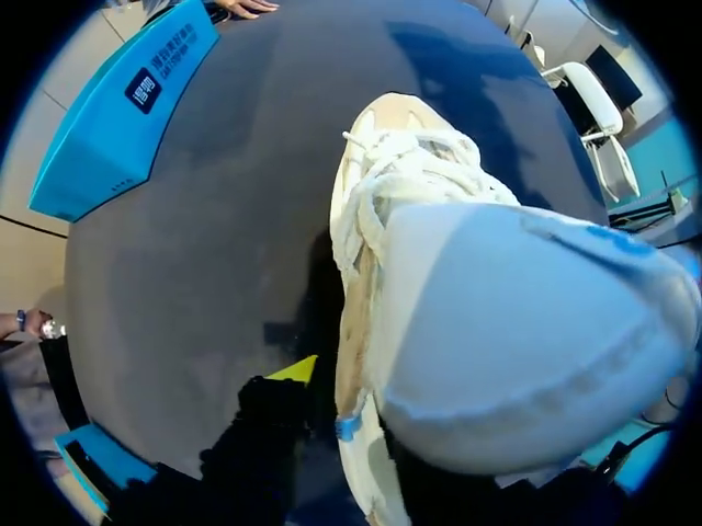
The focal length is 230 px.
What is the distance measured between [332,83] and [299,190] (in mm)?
140

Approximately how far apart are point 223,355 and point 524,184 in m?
0.331

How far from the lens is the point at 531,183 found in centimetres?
17.8

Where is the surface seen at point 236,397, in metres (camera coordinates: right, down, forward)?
(-0.098, 0.112, 0.162)

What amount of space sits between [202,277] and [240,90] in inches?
8.90

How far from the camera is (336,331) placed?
0.551ft

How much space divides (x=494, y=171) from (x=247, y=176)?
0.233 meters

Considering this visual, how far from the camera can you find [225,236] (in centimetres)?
17.6

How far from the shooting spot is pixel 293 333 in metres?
0.167

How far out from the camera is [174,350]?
166 mm

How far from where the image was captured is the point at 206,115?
0.635 feet

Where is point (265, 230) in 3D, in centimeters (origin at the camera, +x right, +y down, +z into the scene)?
(-6.7, -3.0, 17.6)

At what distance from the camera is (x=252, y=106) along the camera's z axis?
192 millimetres

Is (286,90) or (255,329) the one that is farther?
(286,90)

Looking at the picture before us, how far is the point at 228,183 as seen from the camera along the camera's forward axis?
182 millimetres

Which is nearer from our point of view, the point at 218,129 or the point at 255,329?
the point at 255,329
